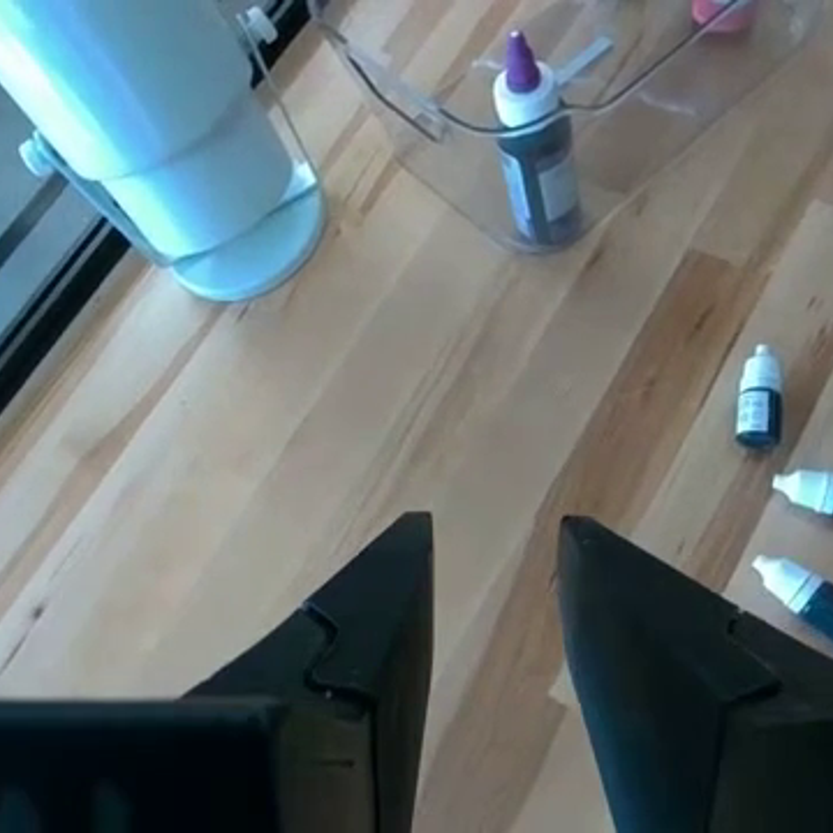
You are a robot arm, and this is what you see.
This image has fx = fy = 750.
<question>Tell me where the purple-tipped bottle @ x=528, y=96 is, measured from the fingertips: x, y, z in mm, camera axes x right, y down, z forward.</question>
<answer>[29, -162, 217]</answer>
